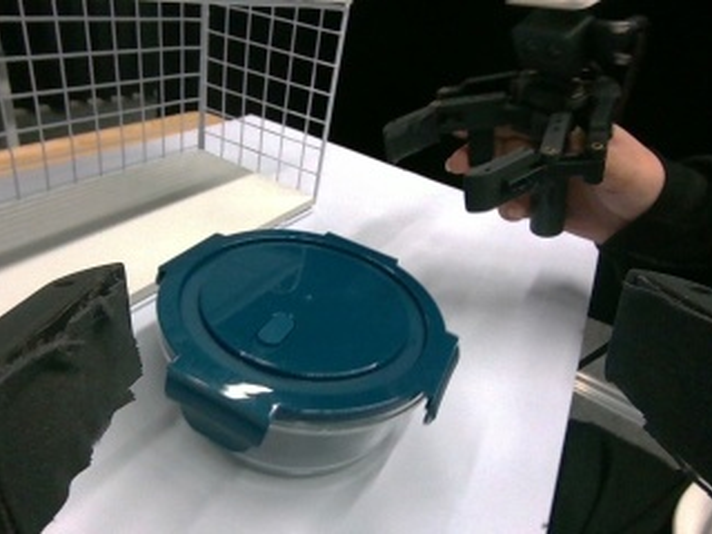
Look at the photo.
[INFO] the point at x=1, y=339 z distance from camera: 6.0 cm.
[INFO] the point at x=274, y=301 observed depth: 23.8 cm.
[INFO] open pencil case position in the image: Open pencil case not found.
